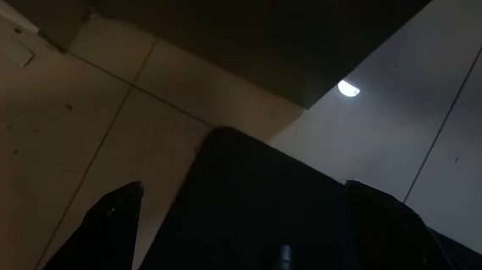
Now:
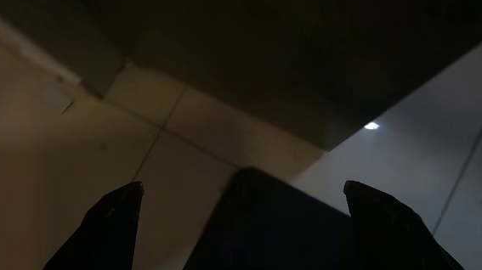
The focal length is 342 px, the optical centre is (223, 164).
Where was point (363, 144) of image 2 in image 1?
[342, 106]
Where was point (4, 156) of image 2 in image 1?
out of view
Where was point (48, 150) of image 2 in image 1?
[9, 109]
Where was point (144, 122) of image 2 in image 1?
[112, 78]
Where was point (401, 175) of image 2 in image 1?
[380, 134]
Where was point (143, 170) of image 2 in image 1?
[112, 130]
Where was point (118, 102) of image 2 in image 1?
[84, 56]
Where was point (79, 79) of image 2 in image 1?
[37, 29]
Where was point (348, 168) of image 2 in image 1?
[329, 128]
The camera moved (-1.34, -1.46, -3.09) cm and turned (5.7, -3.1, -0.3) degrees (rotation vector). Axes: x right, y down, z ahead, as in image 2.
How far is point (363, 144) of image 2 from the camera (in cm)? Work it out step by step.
Same point in image 1: (342, 106)
Lens distortion: small
With the camera's turn undone = (342, 106) rotated by (-5.7, 3.1, 0.3) degrees = (362, 140)
Disparity in y = 140 - 144 = -4 px, too small to triangulate
Depth: about 70.6 cm
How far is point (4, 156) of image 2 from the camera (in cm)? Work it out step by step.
Same point in image 1: out of view, so can't triangulate
Depth: about 82.1 cm
